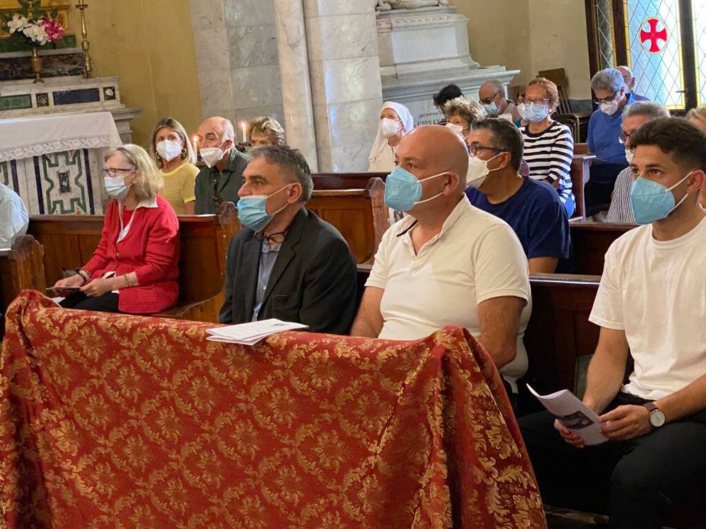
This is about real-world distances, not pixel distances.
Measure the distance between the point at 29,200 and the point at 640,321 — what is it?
21.2 feet

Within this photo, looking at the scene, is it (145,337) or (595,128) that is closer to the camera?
(145,337)

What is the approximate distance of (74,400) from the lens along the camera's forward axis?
2793mm

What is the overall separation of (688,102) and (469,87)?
8.57 feet

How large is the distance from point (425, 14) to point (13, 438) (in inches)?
311

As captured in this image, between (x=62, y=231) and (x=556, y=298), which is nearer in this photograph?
(x=556, y=298)

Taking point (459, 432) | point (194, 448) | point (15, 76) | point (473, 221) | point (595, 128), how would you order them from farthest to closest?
1. point (15, 76)
2. point (595, 128)
3. point (473, 221)
4. point (194, 448)
5. point (459, 432)

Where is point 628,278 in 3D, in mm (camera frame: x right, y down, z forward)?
(733, 38, 2734)

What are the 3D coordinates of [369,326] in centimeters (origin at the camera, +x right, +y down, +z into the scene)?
(6, 20, 338)

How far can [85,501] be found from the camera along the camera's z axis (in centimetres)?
279

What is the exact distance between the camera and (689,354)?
2.60 m

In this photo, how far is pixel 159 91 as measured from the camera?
10.7m

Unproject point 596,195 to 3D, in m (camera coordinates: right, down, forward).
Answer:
(1.79, -0.51, 7.57)

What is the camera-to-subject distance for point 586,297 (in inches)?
122

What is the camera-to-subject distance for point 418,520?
7.32 feet

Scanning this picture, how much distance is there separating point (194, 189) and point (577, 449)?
3721mm

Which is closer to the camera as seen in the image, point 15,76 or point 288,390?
point 288,390

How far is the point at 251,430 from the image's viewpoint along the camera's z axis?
2.47m

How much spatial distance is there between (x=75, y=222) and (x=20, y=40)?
4.51 metres

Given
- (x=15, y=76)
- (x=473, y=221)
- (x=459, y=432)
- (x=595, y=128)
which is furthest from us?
(x=15, y=76)

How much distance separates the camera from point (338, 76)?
8.42m

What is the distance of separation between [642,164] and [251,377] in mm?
1195

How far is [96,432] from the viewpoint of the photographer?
2766 millimetres
